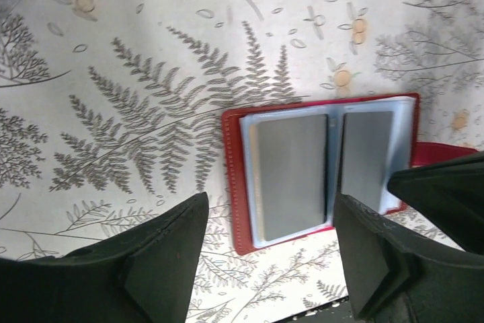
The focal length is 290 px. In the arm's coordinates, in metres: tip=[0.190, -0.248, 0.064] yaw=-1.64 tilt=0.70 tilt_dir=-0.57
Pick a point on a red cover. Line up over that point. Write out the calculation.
Red cover: at (431, 153)
Spot straight below the gripper: (248, 176)
Gap right in the image ≈ 0.159 m
Gap up in the image ≈ 0.002 m
Image right, in the arm's axes = (cos(yaw), sin(yaw)) = (cos(-1.64), sin(-1.64)) = (-0.069, -0.998)
Image up, in the arm's axes = (-sin(yaw), cos(yaw)) = (0.998, -0.069)
Move = gap right * image right + gap up * image up = 0.159 * (-0.069, -0.998) + 0.002 * (0.998, -0.069) = (-0.009, -0.159) m
Goal = tip + move = (0.190, -0.248) + (-0.009, -0.159) = (0.181, -0.407) m
Length of the move = sqrt((-0.009)^2 + (-0.159)^2) = 0.159 m
Lined up before moving (within 0.02 m)? 0.159 >= 0.02, so no
